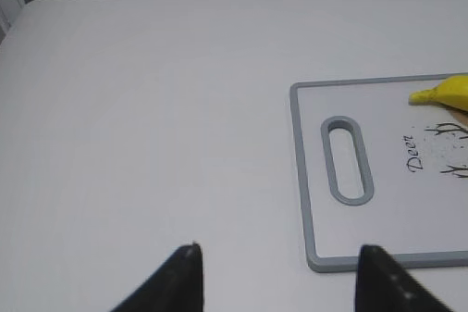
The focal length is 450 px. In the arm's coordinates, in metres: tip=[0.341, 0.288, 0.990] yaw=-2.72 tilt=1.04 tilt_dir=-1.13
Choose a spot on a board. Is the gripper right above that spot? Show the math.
Board: pixel (378, 222)
Going straight down, the gripper lands: below the image
Error right in the image ≈ 0.083 m
Error up in the image ≈ 0.156 m
Image right, in the arm's axes = (cos(yaw), sin(yaw)) = (cos(-2.72), sin(-2.72)) = (-0.912, -0.409)
Image up, in the arm's axes = (-sin(yaw), cos(yaw)) = (0.409, -0.912)
Move = error right × image right + error up × image up = 0.083 × (-0.912, -0.409) + 0.156 × (0.409, -0.912) = (-0.012, -0.176) m
New position = tip + move = (0.341, 0.288) + (-0.012, -0.176) = (0.329, 0.112) m
Length of the move = √((-0.012)² + (-0.176)²) = 0.176 m
Lined up (within 0.02 m)? 0.176 ≥ 0.02, so no
